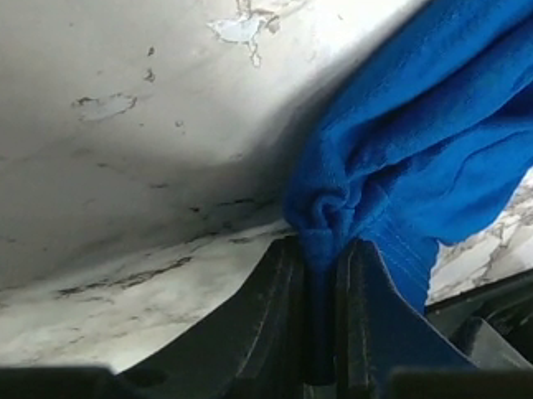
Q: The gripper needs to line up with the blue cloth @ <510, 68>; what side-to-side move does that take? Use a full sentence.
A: To be in line with the blue cloth @ <510, 68>, the fingertips should slide 4.0 cm right.
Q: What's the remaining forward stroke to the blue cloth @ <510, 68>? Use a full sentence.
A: In the pointing direction, the distance still to close between the jaws and the blue cloth @ <510, 68> is 2.2 cm.
